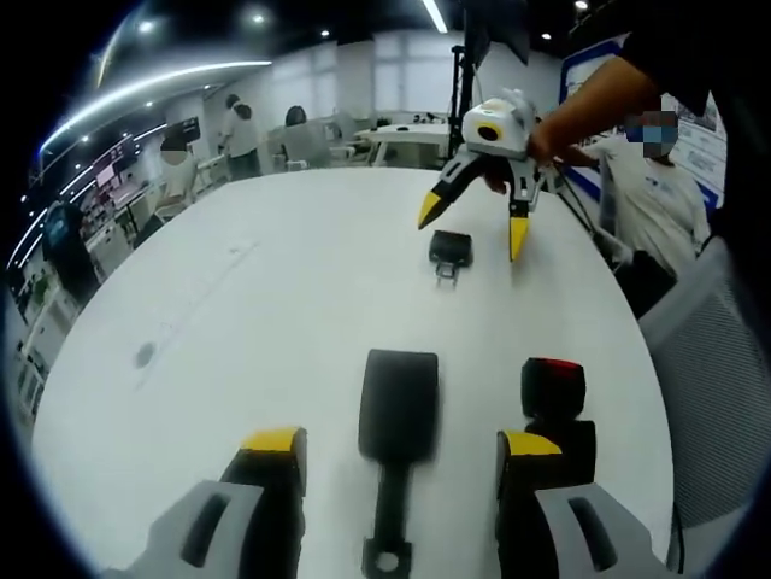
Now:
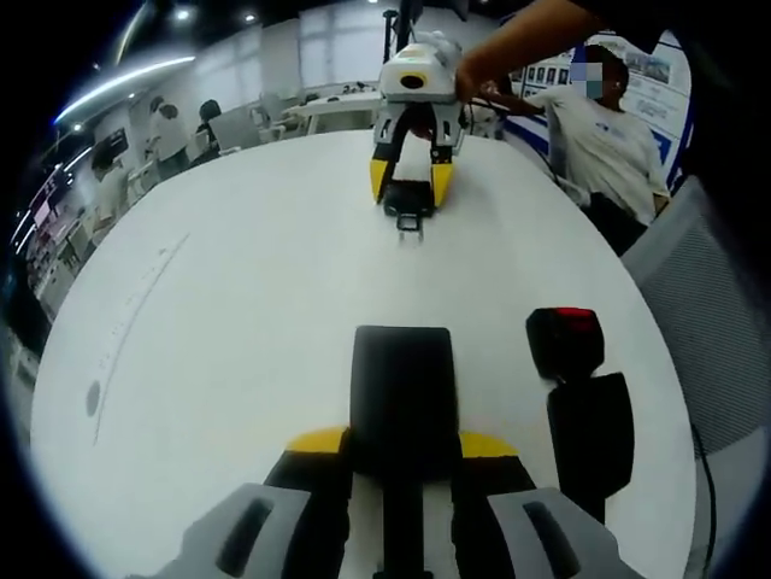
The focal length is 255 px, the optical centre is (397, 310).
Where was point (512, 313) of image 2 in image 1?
[513, 358]
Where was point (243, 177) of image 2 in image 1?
[312, 199]
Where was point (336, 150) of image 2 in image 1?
[398, 187]
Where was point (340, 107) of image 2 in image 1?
[409, 138]
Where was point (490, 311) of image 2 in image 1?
[495, 354]
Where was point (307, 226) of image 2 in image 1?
[362, 258]
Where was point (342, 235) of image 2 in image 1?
[389, 271]
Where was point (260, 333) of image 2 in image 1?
[309, 337]
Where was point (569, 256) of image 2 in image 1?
[584, 314]
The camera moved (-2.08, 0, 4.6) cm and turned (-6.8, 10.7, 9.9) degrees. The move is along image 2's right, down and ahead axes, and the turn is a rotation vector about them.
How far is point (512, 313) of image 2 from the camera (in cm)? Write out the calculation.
Same point in image 1: (513, 358)
Lens distortion: too large to triangulate
Depth by eye ≈ 18.1 cm
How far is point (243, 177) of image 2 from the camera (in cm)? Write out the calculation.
Same point in image 1: (312, 199)
Lens distortion: too large to triangulate
Depth by eye ≈ 36.9 cm
